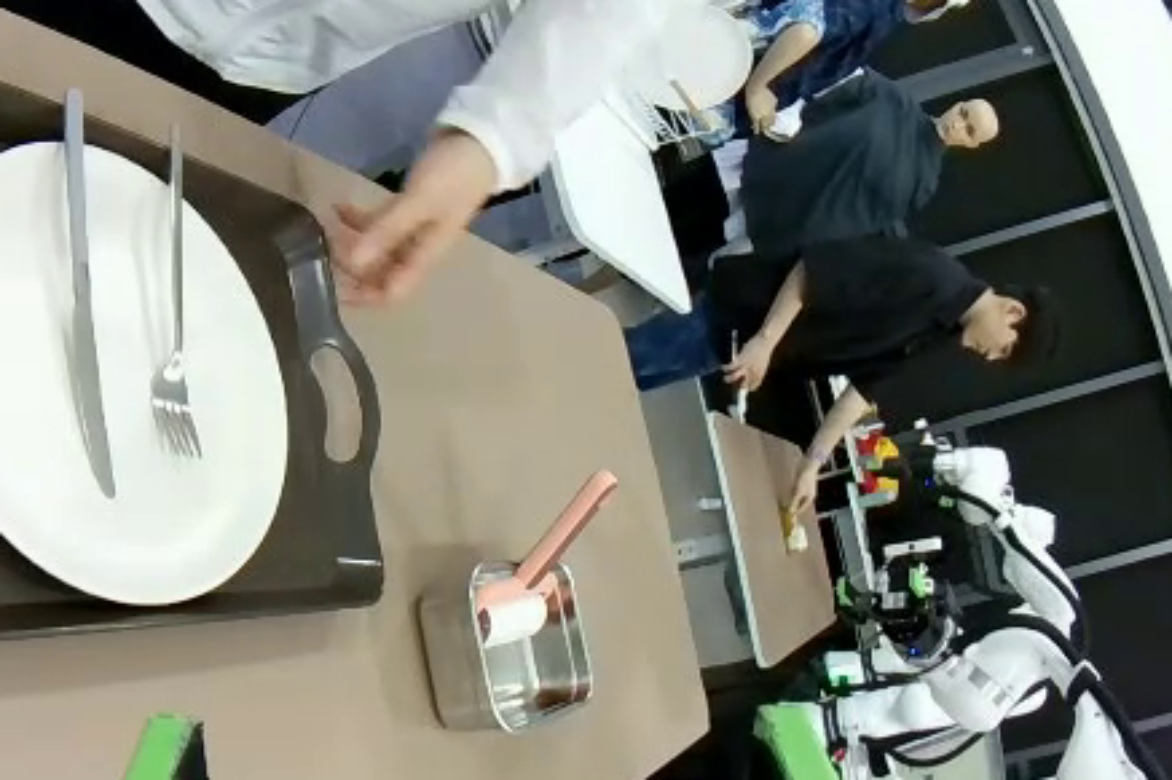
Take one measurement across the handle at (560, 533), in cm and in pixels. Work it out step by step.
Real size ≈ 10.8 cm
Endpoints: (521, 583), (610, 472)
Apparent size = √((610 − 521)² + (583 − 472)²) = 142 px
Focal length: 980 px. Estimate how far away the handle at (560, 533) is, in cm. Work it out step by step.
Depth = focal length × real size ÷ apparent size = 980 × 10.8 ÷ 142 = 74.5 cm
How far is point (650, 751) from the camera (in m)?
1.039
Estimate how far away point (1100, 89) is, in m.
3.349
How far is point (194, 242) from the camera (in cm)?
56.1
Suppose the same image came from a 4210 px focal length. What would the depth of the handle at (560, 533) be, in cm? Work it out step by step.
Depth = focal length × real size ÷ apparent size = 4210 × 10.8 ÷ 142 = 320.2 cm
